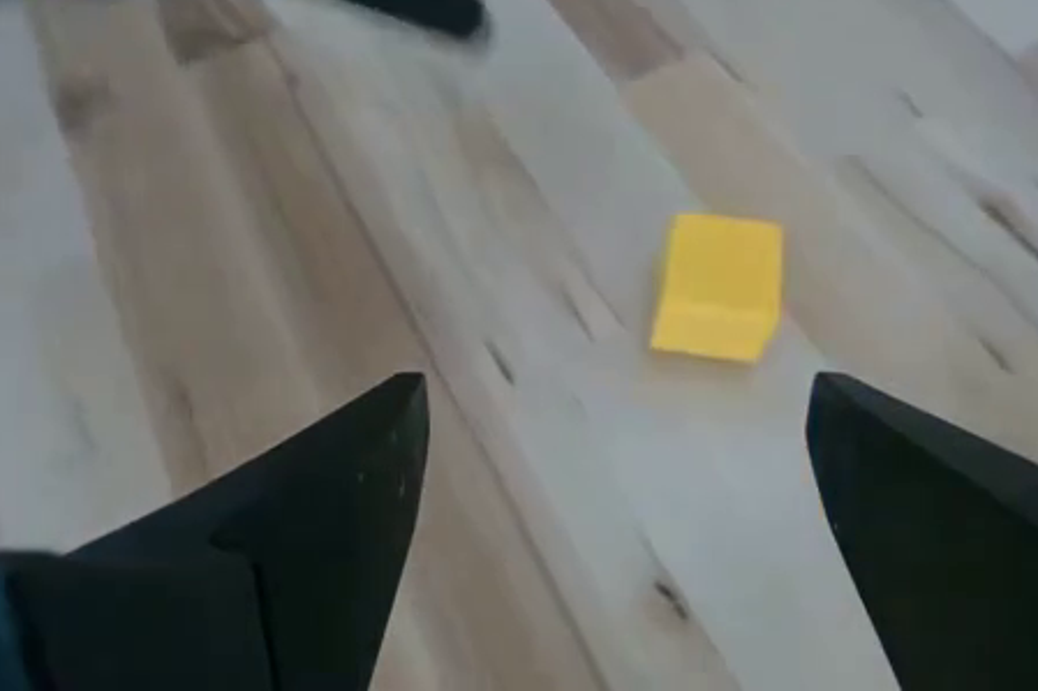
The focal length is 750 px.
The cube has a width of 0.031 meters.
